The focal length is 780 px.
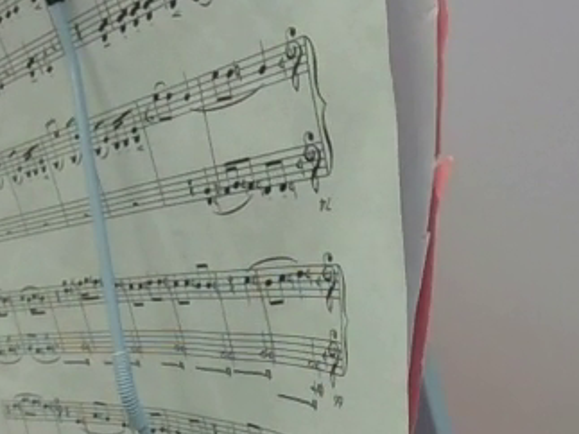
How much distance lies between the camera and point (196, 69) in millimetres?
189

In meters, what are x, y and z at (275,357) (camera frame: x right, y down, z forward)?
(-0.004, 0.035, 0.192)

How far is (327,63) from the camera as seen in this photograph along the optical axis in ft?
0.56

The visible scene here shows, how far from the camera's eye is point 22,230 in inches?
9.52

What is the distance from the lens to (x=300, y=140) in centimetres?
17.7

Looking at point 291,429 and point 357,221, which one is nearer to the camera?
point 357,221

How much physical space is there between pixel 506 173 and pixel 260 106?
48.0 cm

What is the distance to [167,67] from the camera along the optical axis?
193 millimetres

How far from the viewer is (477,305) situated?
0.69m

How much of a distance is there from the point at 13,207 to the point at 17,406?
8.2 centimetres

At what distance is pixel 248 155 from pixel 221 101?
14mm

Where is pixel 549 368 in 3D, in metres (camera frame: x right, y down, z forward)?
(0.209, 0.125, 0.653)

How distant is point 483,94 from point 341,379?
0.47m

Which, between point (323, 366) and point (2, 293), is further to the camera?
point (2, 293)

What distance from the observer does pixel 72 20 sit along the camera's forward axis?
0.678 ft

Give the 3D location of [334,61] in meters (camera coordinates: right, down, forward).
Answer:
(0.008, -0.032, 0.168)

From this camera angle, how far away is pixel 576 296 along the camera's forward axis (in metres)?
0.61

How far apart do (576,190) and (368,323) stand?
0.45 m

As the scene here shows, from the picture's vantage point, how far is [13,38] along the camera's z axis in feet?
0.73

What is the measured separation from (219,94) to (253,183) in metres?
0.02

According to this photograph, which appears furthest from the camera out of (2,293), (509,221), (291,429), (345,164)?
(509,221)

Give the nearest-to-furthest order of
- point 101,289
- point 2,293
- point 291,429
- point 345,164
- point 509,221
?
point 345,164 < point 291,429 < point 101,289 < point 2,293 < point 509,221

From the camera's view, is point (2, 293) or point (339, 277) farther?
point (2, 293)
